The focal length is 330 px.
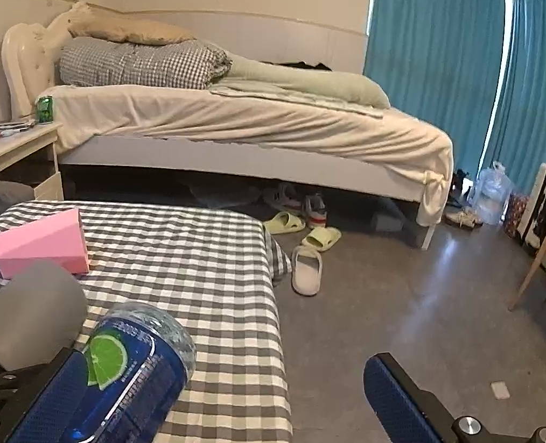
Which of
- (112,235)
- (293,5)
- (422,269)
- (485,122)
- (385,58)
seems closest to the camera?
(112,235)

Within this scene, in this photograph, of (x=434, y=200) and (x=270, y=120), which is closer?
(x=270, y=120)

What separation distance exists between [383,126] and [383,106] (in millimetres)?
641

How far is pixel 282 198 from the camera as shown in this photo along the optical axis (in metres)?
1.662

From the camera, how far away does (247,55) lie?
8.230 ft

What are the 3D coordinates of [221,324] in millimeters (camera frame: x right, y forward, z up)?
(-44, 276, -89)

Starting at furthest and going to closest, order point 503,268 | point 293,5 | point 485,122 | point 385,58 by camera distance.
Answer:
point 485,122 > point 385,58 > point 293,5 > point 503,268

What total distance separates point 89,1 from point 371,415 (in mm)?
2711

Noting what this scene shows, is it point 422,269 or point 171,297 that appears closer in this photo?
point 171,297

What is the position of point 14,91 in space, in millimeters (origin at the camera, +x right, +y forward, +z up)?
(-1139, 1093, 648)

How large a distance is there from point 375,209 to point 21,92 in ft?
6.240

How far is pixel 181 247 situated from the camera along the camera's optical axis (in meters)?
0.375

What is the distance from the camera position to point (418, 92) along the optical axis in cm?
272.9

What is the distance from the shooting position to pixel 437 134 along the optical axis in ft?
4.533

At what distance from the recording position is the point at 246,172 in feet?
4.544

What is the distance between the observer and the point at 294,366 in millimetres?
851

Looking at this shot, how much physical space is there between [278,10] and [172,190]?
6.018 ft

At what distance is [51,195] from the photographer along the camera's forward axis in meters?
1.166

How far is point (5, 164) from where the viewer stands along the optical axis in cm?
83.5

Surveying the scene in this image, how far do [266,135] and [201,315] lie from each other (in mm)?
1142

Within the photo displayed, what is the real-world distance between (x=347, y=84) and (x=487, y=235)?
4.698 ft

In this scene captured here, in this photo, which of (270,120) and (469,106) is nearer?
(270,120)

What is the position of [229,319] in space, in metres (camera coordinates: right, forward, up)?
(-0.037, 0.282, -0.086)
